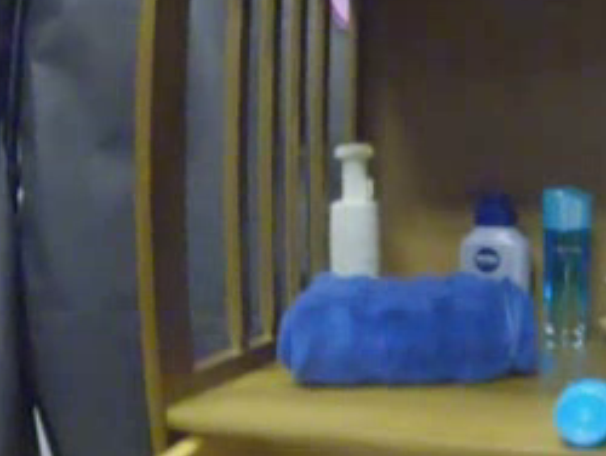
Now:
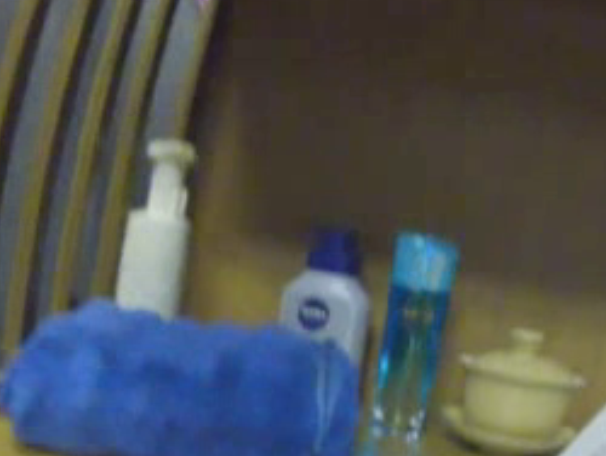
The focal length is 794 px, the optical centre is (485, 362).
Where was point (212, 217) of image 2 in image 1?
[393, 196]
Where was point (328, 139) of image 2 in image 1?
[473, 121]
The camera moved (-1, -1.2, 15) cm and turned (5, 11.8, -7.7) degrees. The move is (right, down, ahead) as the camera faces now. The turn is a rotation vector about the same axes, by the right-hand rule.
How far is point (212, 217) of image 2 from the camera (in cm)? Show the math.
Same point in image 1: (393, 196)
Lens distortion: too large to triangulate
Estimated depth ≈ 59.1 cm
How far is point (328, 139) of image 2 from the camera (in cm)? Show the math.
Same point in image 1: (473, 121)
Lens distortion: too large to triangulate
Estimated depth ≈ 58.2 cm
